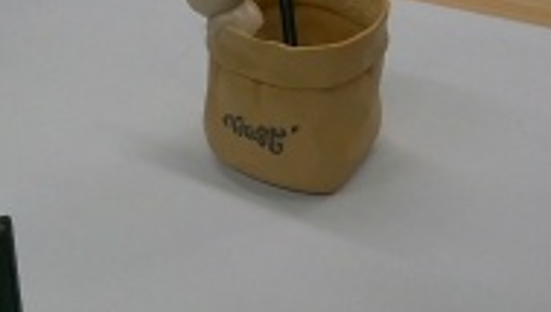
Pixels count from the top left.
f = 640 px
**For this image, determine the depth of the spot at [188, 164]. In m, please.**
approximately 0.318 meters

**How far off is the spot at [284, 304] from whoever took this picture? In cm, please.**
approximately 24.5 centimeters

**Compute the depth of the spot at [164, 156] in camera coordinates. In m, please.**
approximately 0.325 meters

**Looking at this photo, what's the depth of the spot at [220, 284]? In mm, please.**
approximately 254 millimeters

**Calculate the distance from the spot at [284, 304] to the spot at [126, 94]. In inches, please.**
approximately 7.2 inches

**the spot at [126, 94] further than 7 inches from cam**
yes

